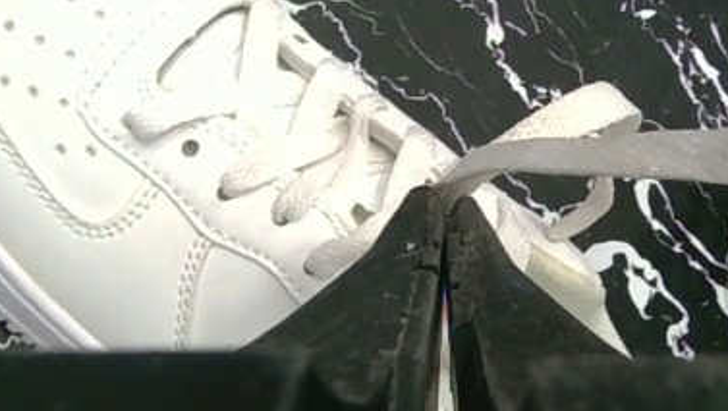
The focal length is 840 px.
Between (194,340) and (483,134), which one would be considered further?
(483,134)

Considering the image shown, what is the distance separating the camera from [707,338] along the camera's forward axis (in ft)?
1.23

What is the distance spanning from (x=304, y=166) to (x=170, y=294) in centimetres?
4.2

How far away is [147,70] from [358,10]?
5.09 inches

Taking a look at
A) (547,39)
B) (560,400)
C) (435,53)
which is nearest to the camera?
(560,400)

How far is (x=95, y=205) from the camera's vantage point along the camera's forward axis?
0.645 feet

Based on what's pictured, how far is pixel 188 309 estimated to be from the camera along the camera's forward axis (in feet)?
0.65

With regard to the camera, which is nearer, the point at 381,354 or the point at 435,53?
the point at 381,354

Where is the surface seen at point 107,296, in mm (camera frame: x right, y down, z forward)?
(-58, 20, 203)

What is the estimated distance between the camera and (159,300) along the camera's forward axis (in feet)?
0.66

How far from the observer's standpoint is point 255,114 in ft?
0.64

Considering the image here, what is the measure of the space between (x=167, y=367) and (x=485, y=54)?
31.1cm

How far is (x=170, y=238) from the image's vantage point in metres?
0.20

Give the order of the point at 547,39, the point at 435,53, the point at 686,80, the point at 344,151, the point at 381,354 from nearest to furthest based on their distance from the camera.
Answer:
the point at 381,354 → the point at 344,151 → the point at 435,53 → the point at 547,39 → the point at 686,80

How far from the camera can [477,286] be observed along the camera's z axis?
0.331 ft

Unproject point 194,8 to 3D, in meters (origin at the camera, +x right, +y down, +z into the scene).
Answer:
(-0.040, -0.047, 0.199)

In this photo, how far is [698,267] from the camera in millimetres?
381

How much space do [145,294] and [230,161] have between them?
0.121 ft

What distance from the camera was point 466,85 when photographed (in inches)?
12.85

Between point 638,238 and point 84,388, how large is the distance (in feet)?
1.16

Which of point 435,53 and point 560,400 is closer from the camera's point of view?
point 560,400

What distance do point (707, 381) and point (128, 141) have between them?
0.17 meters

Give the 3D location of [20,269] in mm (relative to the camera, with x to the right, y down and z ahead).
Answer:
(-80, 14, 208)
